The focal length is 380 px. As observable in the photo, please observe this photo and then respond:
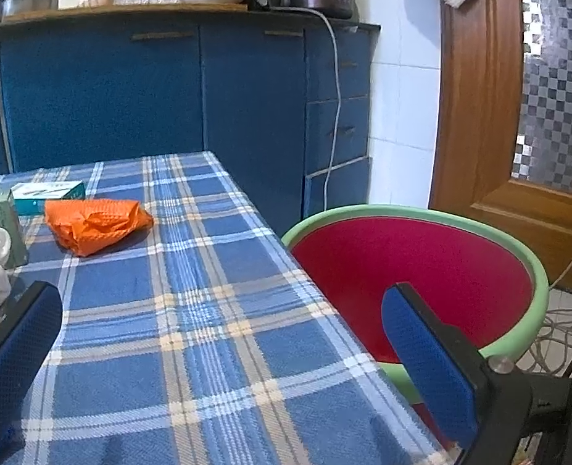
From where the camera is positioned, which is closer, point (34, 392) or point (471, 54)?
point (34, 392)

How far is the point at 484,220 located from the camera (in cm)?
116.5

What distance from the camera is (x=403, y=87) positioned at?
4.177ft

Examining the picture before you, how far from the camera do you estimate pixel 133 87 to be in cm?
70.5

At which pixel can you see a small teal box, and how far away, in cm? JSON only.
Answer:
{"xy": [46, 190], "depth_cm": 32.3}

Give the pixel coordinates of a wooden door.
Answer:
[556,75]

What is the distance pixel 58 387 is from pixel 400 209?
364 millimetres

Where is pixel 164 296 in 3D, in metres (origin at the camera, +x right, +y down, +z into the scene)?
(-0.073, 0.041, 0.224)

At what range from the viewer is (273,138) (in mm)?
1058

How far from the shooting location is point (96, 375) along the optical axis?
16.1 centimetres

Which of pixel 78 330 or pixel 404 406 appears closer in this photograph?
pixel 404 406

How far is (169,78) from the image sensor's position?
2.488 feet

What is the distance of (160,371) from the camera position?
0.170 meters

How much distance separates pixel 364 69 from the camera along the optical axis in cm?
128.4

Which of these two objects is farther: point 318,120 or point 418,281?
point 318,120

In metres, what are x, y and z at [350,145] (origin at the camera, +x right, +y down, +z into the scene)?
(0.244, -0.313, 1.360)

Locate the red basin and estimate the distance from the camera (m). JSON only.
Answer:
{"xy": [524, 260], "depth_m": 0.292}

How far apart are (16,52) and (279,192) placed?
2.716ft

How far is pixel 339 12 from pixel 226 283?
1187 millimetres

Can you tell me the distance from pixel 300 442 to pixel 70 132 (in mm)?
715
